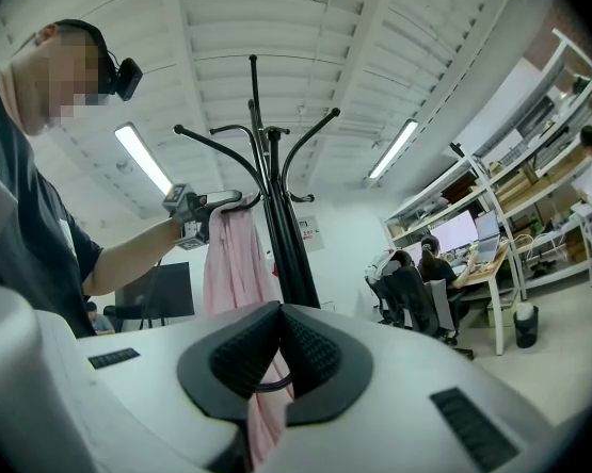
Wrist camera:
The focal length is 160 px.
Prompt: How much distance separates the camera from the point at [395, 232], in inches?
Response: 114.4 inches

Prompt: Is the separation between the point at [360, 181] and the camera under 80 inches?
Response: no

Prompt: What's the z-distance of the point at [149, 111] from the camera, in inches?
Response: 37.7 inches

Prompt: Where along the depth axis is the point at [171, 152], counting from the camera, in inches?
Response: 59.8 inches

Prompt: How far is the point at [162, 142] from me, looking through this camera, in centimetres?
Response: 134.0 centimetres

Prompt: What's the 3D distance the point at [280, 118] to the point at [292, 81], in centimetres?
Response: 45.5 centimetres

